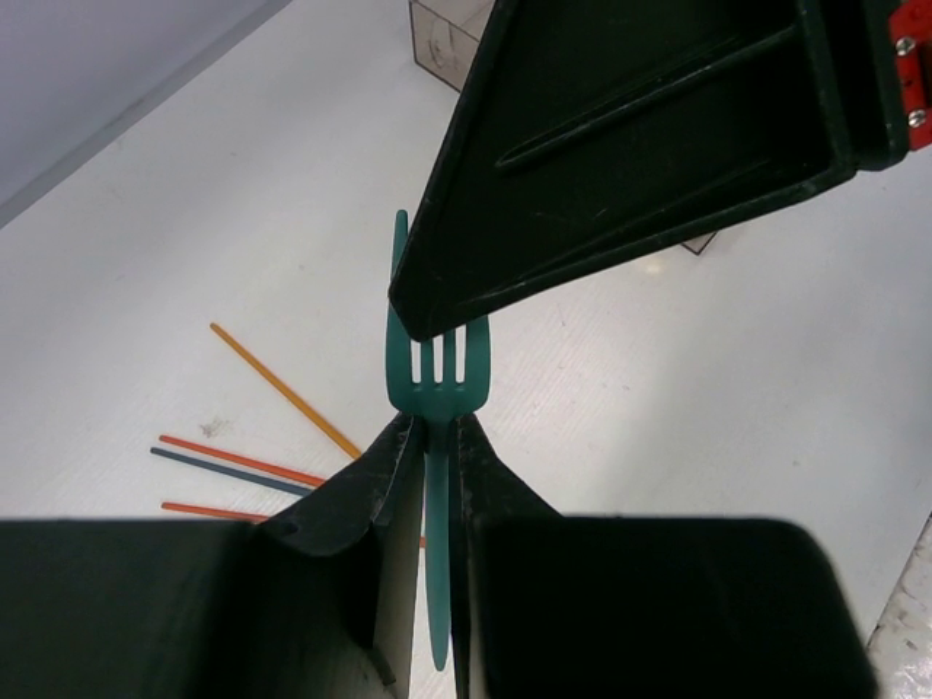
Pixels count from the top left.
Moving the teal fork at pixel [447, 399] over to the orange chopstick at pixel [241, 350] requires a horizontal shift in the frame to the left.
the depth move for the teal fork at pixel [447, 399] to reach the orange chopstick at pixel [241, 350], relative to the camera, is farther
